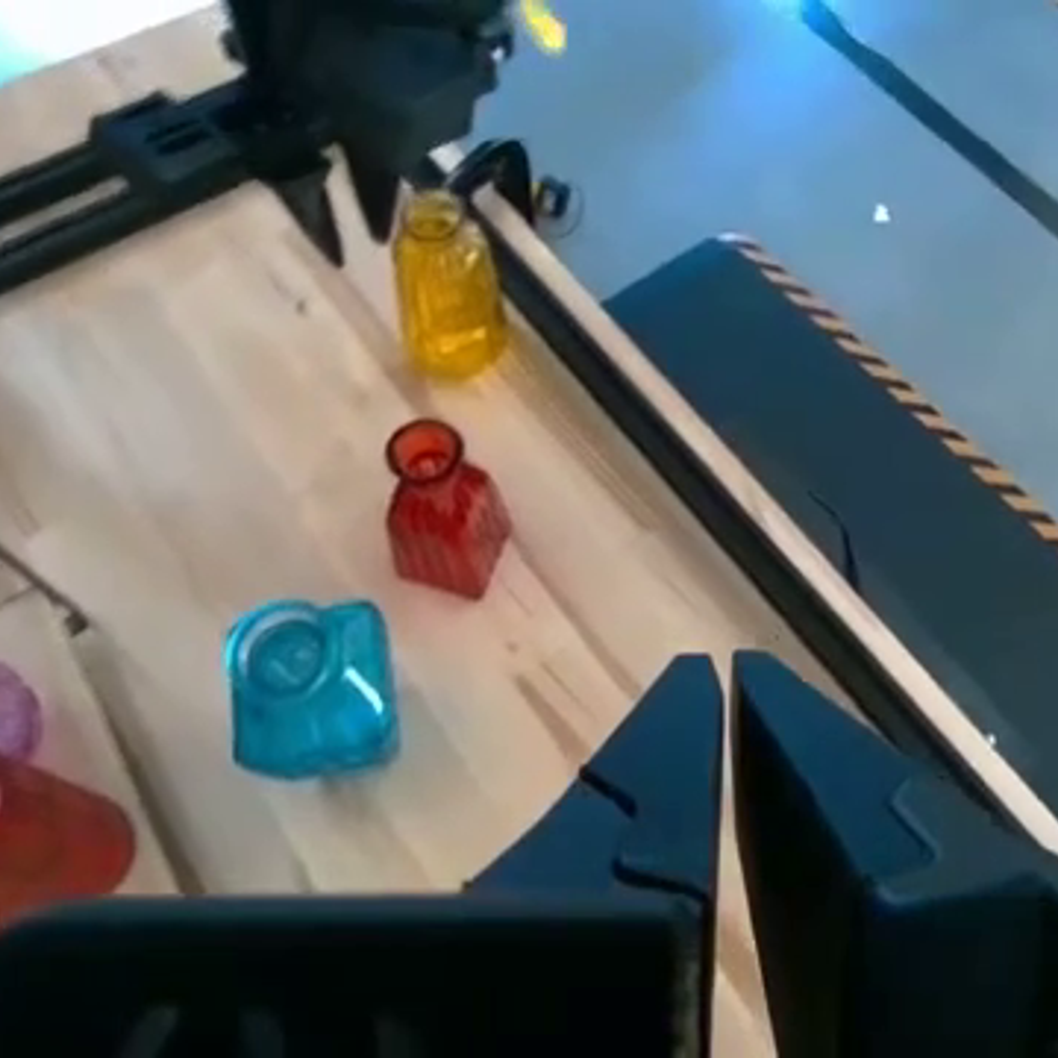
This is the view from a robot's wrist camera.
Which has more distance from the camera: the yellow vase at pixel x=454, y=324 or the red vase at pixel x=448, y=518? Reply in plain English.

Of the two, the red vase at pixel x=448, y=518 and the yellow vase at pixel x=454, y=324, the farther is the yellow vase.

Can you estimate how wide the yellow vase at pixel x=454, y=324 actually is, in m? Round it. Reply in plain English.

Side to side, the width of the yellow vase at pixel x=454, y=324 is about 0.05 metres.

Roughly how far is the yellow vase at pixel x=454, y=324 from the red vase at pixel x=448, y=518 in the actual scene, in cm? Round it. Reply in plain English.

The segment joining the yellow vase at pixel x=454, y=324 and the red vase at pixel x=448, y=518 has a length of 15 centimetres.

